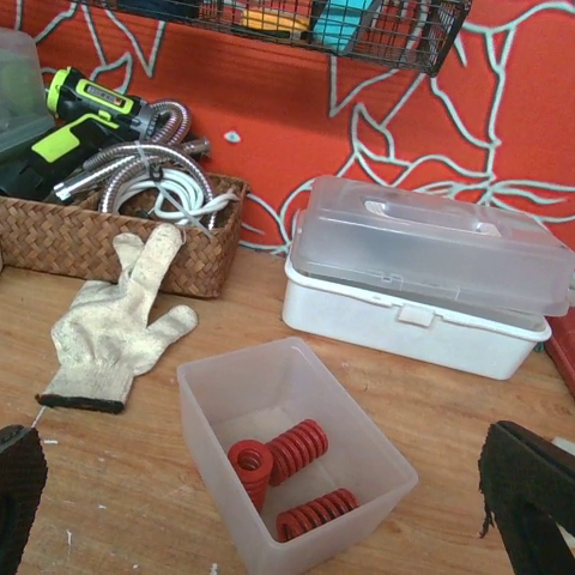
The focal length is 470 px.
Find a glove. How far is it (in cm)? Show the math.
Location: (106, 342)
Edge pixels: (68, 406), (181, 244)
Size in pixels = √((181 − 68)² + (406 − 244)²) = 198 px
Physical size ≈ 18.2 cm
Distance from the camera = focal length × physical size / size in pixels = 470 × 18.2 / 198 = 43.2 cm
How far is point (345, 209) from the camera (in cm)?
44.9
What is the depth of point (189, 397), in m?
0.31
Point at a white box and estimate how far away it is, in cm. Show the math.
Location: (483, 342)
Edge pixels: (285, 294), (530, 350)
Size in pixels = √((530 − 285)² + (350 − 294)²) = 251 px
Physical size ≈ 24.8 cm
Distance from the camera = focal length × physical size / size in pixels = 470 × 24.8 / 251 = 46.4 cm
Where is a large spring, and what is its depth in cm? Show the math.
Location: (304, 518)
Edge pixels: (276, 531), (352, 494)
Size in pixels = √((352 − 276)² + (531 − 494)²) = 85 px
Physical size ≈ 5.6 cm
Distance from the camera = focal length × physical size / size in pixels = 470 × 5.6 / 85 = 31.0 cm
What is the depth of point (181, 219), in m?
0.49
